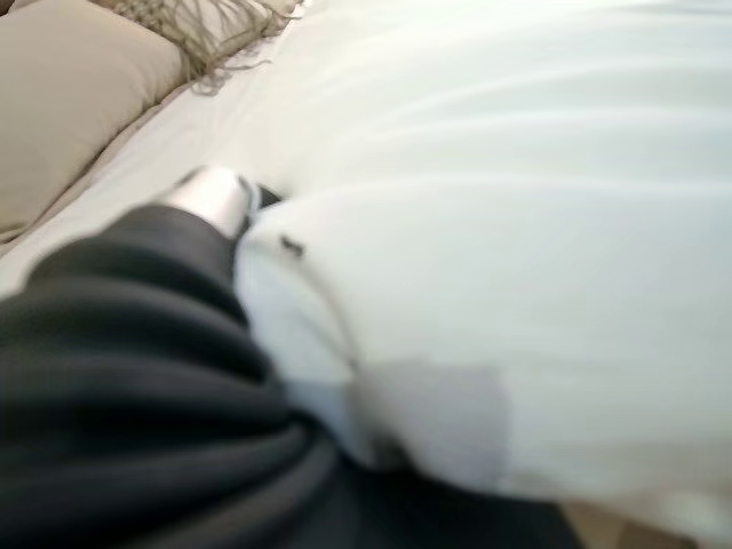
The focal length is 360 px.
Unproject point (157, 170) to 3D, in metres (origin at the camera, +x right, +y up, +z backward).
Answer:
(-0.257, 0.112, -0.506)

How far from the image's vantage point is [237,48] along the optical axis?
0.928 meters

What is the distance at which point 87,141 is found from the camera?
58.2 cm

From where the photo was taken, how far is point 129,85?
692 mm

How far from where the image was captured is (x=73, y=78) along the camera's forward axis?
2.053 feet

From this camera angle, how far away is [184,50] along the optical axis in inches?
32.78

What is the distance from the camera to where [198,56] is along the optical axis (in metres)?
0.837

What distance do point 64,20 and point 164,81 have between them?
20.2cm

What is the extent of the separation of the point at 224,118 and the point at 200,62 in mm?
340

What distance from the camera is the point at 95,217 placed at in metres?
0.451

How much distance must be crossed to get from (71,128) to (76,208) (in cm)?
18.2

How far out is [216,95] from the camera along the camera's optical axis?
71.2 centimetres

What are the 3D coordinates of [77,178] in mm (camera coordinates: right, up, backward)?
(-397, 108, -549)

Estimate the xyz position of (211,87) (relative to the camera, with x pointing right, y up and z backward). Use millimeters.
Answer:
(-271, 339, -754)

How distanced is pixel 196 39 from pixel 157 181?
0.541 meters

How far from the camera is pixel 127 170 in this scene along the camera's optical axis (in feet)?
1.736
